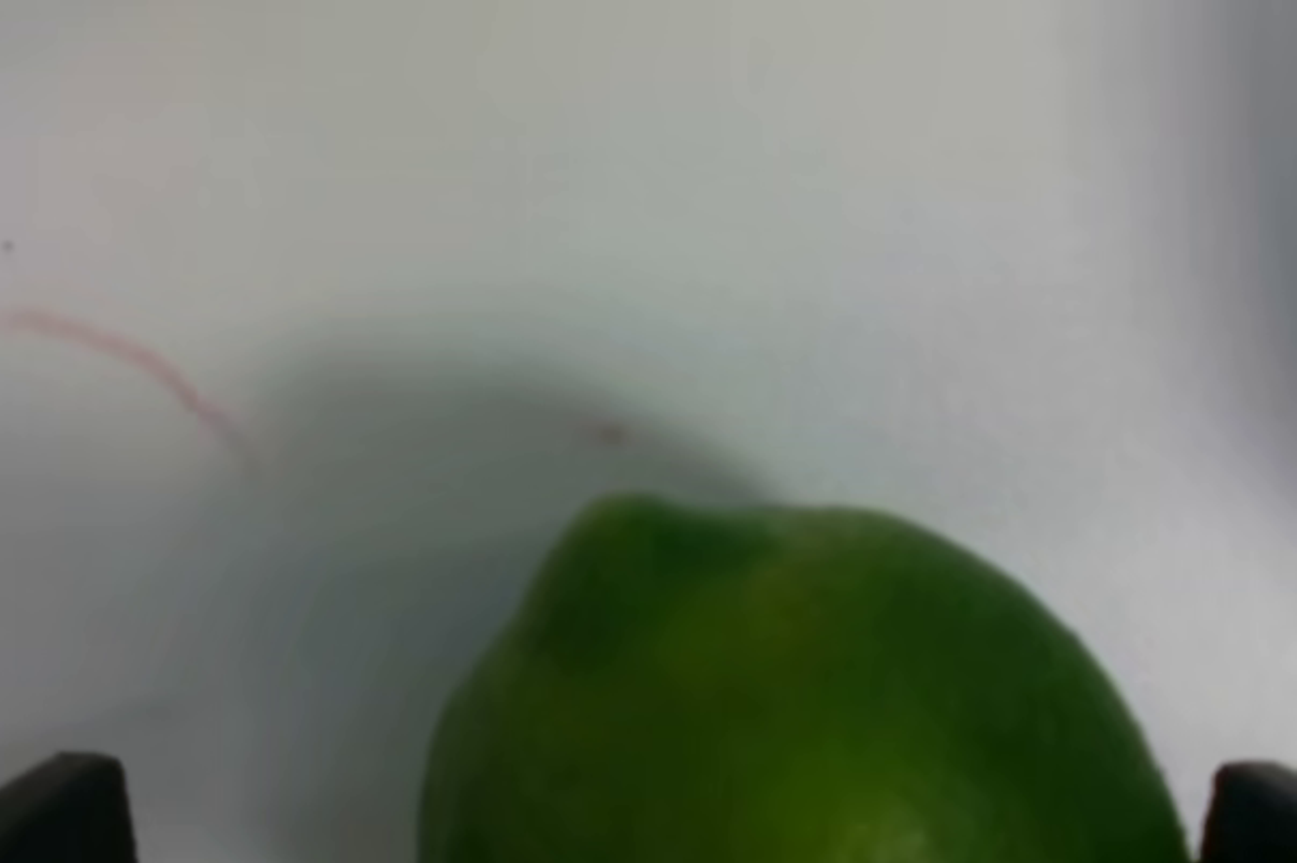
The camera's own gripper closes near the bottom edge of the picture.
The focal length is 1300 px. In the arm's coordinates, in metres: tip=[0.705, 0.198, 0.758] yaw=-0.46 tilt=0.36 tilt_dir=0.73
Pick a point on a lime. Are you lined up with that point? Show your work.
Lime: at (804, 782)
Where the gripper would land: (657, 840)
Offset right in the image ≈ 0.005 m
Offset up in the image ≈ 0.015 m
Image right, in the arm's axes = (cos(yaw), sin(yaw)) = (cos(-0.46), sin(-0.46)) = (0.896, -0.444)
Image up, in the arm's axes = (-sin(yaw), cos(yaw)) = (0.444, 0.896)
Move = offset right · image right + offset up · image up = 0.005 · (0.896, -0.444) + 0.015 · (0.444, 0.896) = (0.011, 0.011) m
New position = tip + move = (0.705, 0.198) + (0.011, 0.011) = (0.716, 0.209) m
Distance to move = √(0.011² + 0.011²) = 0.016 m
Lined up (within 0.02 m)? 0.016 < 0.02, so yes
